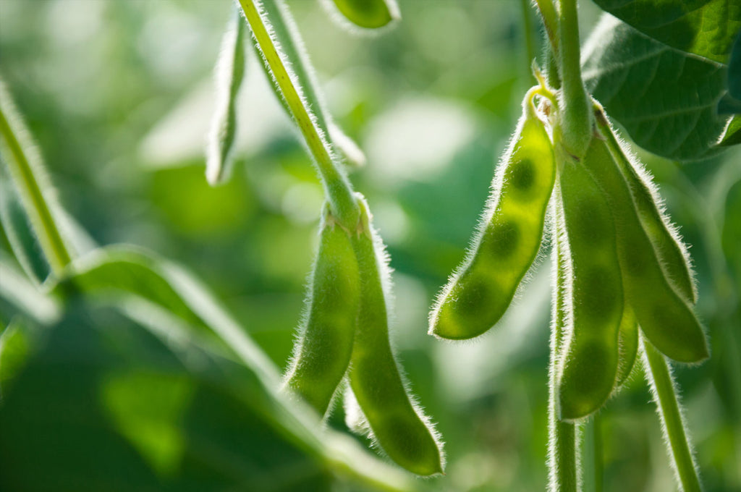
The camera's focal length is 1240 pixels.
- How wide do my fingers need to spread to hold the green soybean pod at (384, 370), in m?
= 0.009
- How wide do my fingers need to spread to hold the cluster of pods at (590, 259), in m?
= 0.052
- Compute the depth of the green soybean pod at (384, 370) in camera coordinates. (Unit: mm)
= 229
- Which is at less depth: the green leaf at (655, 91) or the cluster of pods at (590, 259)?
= cluster of pods
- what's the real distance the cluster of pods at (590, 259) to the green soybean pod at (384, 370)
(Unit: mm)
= 43
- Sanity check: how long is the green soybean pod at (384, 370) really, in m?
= 0.051
